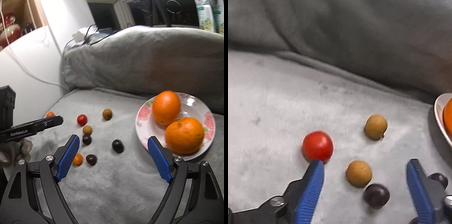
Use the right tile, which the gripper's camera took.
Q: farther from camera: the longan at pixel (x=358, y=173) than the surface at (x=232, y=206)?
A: yes
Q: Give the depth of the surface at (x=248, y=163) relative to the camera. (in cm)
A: ~17.6 cm
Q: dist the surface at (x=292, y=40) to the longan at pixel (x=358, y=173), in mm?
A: ~225 mm
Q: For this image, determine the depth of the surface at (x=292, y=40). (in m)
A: ~0.292 m
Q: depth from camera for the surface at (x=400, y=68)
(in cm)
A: ~29.5 cm
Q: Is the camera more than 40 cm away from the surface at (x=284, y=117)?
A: no
